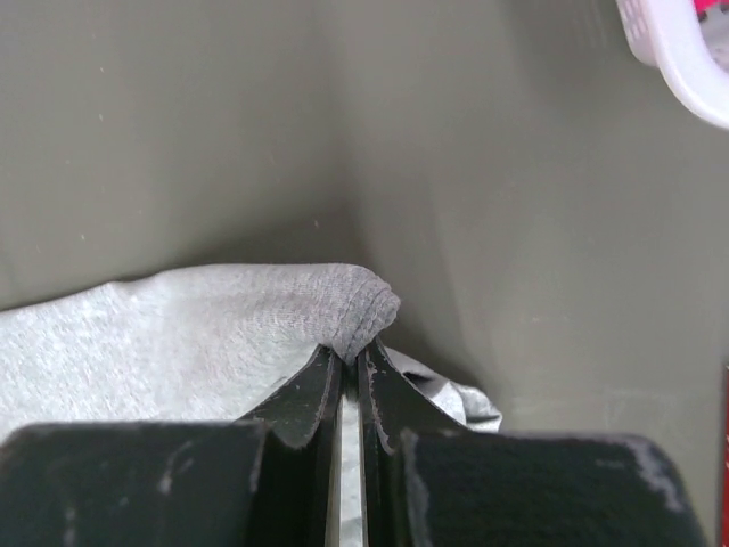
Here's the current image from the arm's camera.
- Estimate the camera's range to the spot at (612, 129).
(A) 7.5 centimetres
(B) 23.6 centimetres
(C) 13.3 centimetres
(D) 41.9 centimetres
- B
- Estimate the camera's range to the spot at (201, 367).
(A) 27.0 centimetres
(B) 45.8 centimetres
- A
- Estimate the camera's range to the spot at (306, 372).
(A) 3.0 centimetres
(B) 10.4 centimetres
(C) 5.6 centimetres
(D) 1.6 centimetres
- B
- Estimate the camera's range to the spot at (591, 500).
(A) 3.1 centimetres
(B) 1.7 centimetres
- A
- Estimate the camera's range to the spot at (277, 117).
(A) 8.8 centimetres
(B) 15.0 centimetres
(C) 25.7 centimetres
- C
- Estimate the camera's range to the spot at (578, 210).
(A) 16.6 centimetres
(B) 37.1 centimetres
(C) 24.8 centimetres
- C
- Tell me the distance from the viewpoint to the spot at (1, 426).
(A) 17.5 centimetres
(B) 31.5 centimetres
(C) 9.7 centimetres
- B
